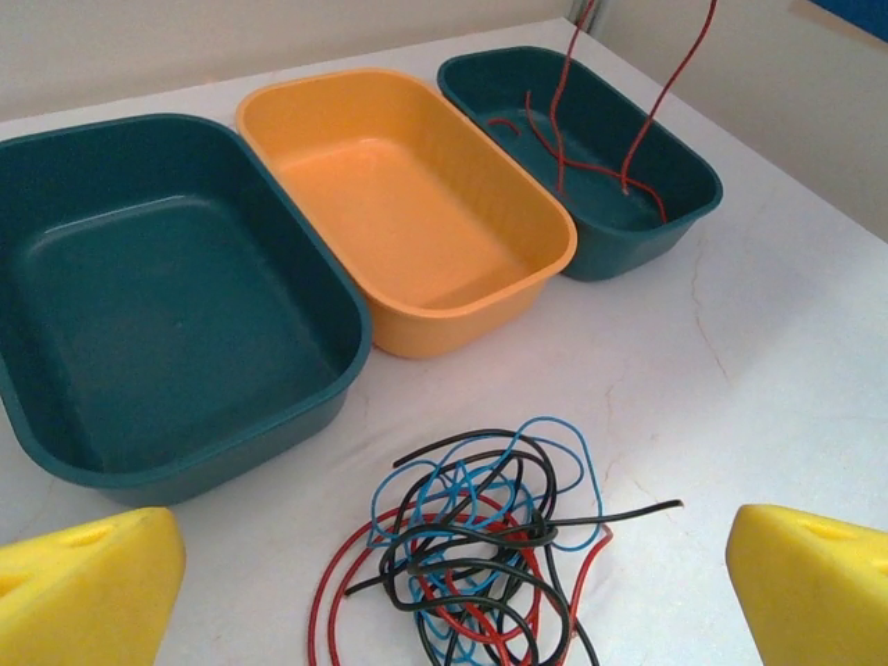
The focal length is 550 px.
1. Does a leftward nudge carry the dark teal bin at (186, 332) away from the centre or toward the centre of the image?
away from the centre
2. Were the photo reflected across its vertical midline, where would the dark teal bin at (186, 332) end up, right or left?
right
